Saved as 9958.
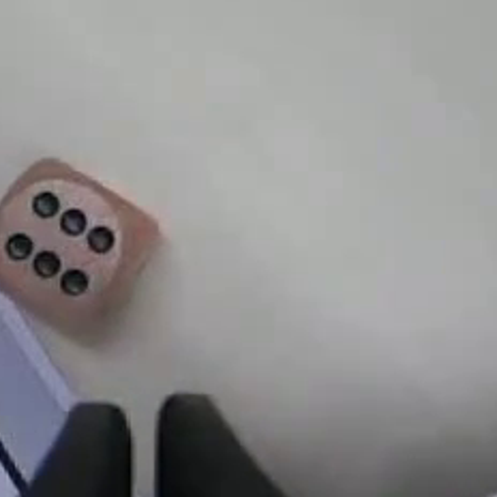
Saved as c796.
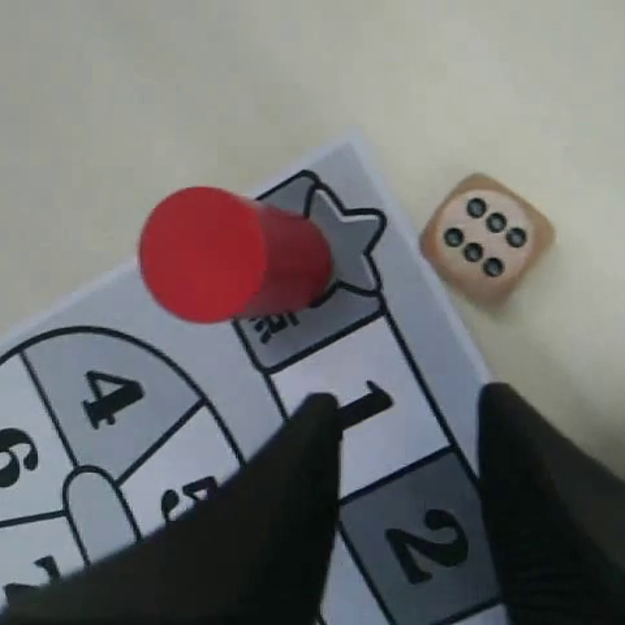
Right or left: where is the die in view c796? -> Right
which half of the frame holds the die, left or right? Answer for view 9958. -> Left
